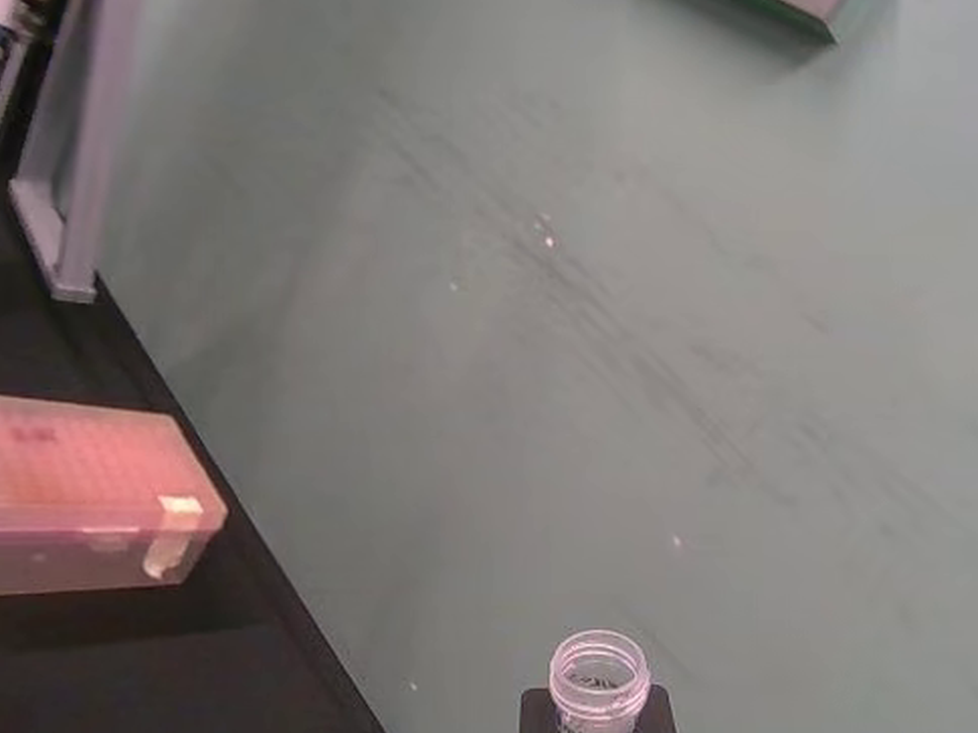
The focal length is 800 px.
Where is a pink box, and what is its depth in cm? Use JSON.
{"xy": [39, 493], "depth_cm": 34.8}
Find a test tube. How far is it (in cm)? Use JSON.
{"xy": [599, 679], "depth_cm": 15.0}
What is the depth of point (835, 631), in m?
0.640
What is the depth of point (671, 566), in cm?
72.6
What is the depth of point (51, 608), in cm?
36.7
